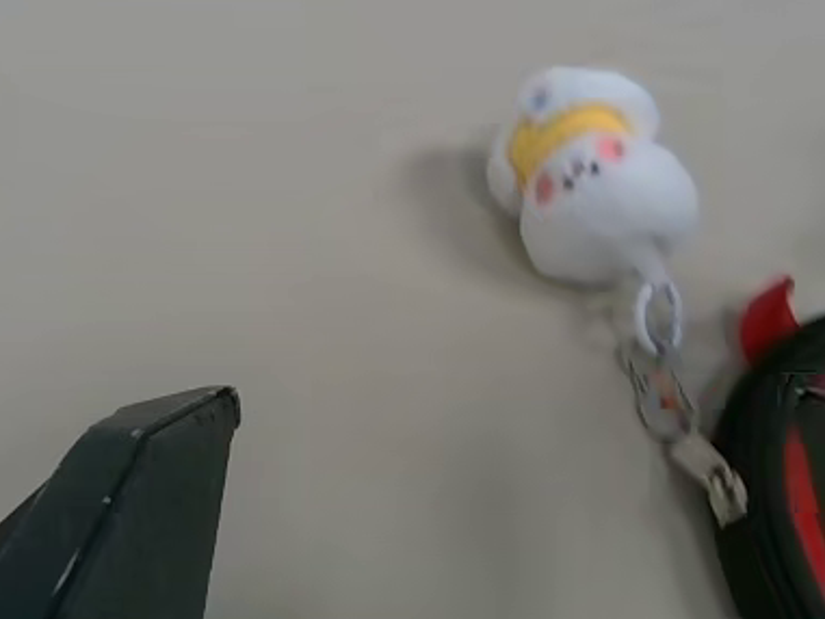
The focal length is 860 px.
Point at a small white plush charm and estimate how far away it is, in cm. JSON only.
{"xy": [605, 200], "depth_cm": 21.9}
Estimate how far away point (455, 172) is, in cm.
26.3
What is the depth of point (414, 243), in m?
0.238
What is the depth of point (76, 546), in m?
0.064
